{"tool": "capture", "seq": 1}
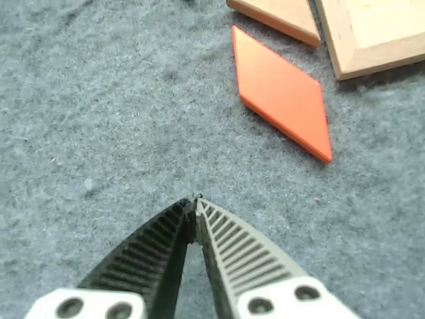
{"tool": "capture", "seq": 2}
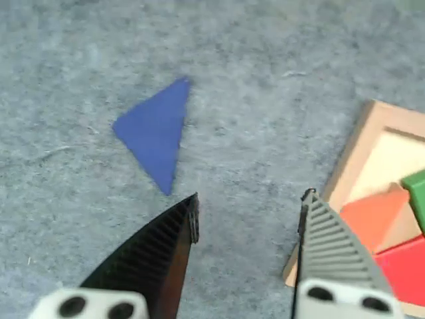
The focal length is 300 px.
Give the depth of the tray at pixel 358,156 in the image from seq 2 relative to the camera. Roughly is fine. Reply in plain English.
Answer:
I'd estimate 0.15 meters.
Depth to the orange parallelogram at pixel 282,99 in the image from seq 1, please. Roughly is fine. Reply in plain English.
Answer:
Looks like 0.13 meters.
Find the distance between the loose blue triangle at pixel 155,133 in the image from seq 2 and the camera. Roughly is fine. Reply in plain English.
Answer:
The camera is 0.15 meters from the loose blue triangle at pixel 155,133 in the image from seq 2.
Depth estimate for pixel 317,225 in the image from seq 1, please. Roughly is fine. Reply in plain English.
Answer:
0.13 meters.
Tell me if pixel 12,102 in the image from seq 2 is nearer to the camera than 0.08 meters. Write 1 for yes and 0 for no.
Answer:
0
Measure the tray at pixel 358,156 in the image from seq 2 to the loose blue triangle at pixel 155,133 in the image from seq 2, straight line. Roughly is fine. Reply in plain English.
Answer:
I get 0.10 meters.
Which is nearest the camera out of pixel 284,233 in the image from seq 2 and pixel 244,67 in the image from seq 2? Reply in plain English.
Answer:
Pixel 244,67 in the image from seq 2, I think.
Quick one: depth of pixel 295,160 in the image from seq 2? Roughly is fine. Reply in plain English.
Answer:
Maybe 0.16 meters.
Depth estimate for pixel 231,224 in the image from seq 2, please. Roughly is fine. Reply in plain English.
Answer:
Around 0.18 meters.
